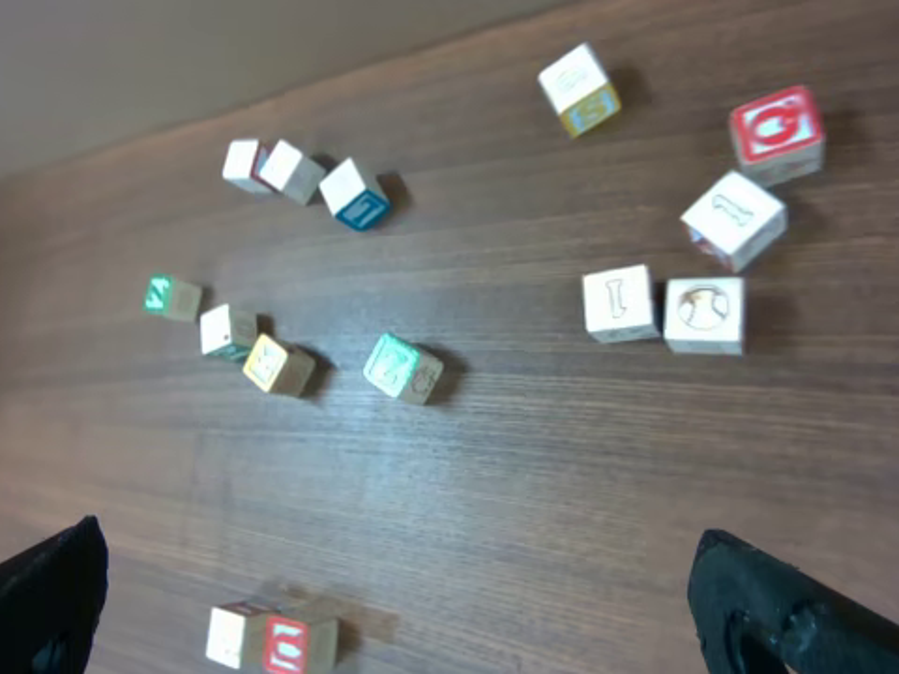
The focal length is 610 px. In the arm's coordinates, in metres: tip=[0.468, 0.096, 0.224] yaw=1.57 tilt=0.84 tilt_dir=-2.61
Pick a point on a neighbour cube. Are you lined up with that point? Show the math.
Neighbour cube: at (776, 131)
Where the gripper would land if lowered straight down: (639, 522)
Gap right in the picture ~ 0.080 m
Gap up in the picture ~ 0.169 m
Picture right, in the arm's axes = (cos(yaw), sin(yaw)) = (cos(1.57), sin(1.57)) = (0.001, 1.000)
Picture up, in the arm's axes = (-sin(yaw), cos(yaw)) = (-1.000, 0.001)
Move = gap right * picture right + gap up * picture up = 0.080 * (0.001, 1.000) + 0.169 * (-1.000, 0.001) = (-0.169, 0.080) m
Target = tip + move = (0.468, 0.096) + (-0.169, 0.080) = (0.299, 0.176) m
Distance to move = sqrt((-0.169)**2 + 0.080**2) = 0.187 m
Lined up (within 0.02 m)? 0.187 >= 0.02, so no
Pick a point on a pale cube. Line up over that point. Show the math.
Pale cube: at (707, 300)
Where the gripper would land if lowered straight down: (639, 522)
Gap right in the picture ~ 0.043 m
Gap up in the picture ~ 0.096 m
Picture right, in the arm's axes = (cos(yaw), sin(yaw)) = (cos(1.57), sin(1.57)) = (0.001, 1.000)
Picture up, in the arm's axes = (-sin(yaw), cos(yaw)) = (-1.000, 0.001)
Move = gap right * picture right + gap up * picture up = 0.043 * (0.001, 1.000) + 0.096 * (-1.000, 0.001) = (-0.096, 0.043) m
Target = tip + move = (0.468, 0.096) + (-0.096, 0.043) = (0.372, 0.139) m
Distance to move = sqrt((-0.096)**2 + 0.043**2) = 0.105 m
Lined up already (within 0.02 m)? 0.105 >= 0.02, so no
